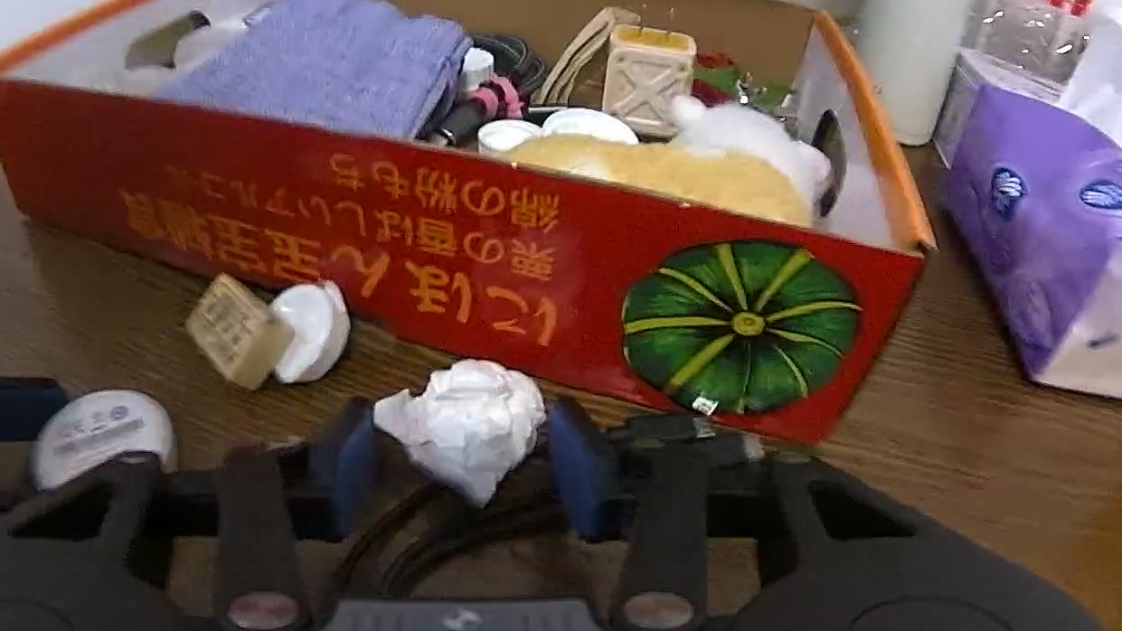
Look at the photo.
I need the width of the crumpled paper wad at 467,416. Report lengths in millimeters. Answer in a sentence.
A gripper closing on the crumpled paper wad at 467,416 needs an opening of about 27 millimeters.
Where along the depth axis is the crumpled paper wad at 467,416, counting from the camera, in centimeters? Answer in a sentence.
The range from the camera to the crumpled paper wad at 467,416 is 13.5 centimeters.
